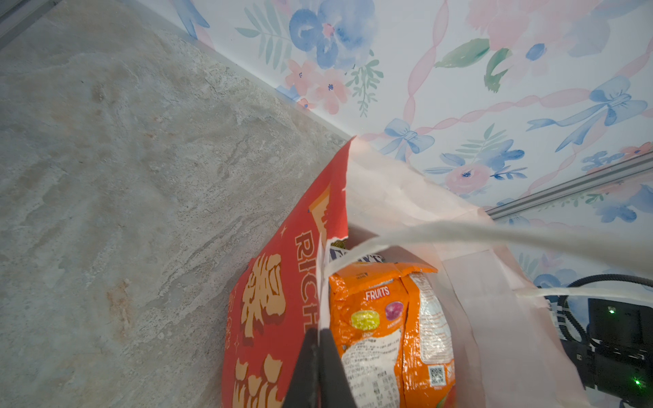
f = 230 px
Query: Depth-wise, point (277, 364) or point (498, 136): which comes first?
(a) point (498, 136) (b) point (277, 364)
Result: (b)
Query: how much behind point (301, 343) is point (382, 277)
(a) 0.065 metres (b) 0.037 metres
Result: (a)
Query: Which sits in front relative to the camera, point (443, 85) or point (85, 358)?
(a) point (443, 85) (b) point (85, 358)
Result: (b)
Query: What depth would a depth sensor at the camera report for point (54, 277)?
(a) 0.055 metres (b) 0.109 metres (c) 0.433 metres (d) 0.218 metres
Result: (d)
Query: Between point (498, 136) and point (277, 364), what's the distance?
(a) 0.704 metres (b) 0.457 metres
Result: (a)
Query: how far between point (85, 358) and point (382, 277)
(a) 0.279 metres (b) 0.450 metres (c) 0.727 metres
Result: (a)
